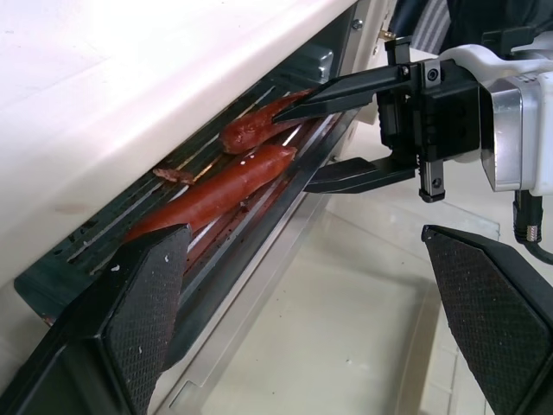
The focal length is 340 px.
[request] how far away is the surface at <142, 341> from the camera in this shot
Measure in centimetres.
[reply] 6.8 cm
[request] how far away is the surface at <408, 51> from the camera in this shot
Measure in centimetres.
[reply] 17.4 cm
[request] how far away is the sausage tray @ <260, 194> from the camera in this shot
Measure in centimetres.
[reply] 17.5 cm
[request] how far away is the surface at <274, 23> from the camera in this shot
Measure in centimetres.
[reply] 11.5 cm
